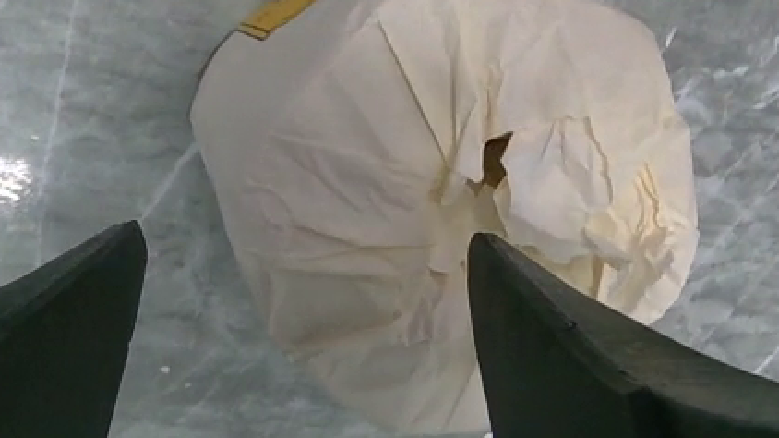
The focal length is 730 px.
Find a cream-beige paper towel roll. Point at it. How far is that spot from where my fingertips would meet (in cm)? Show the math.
Where the fingertips would meet: at (302, 244), depth ≈ 14.9 cm
Cream-beige paper towel roll: at (344, 126), depth ≈ 15.0 cm
Forward = object depth − fingertip depth = 15.0 − 14.9 = 0.1 cm
Right of the fingertips ≈ 0.9 cm
Down from the fingertips ≈ -2.4 cm
Total distance = √(forward² + right² + down²) = √(0.1² + 0.9² + (-2.4)²) = 2.6 cm
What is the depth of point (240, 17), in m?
0.25
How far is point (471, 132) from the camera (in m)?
0.15
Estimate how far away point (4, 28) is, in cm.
23.3
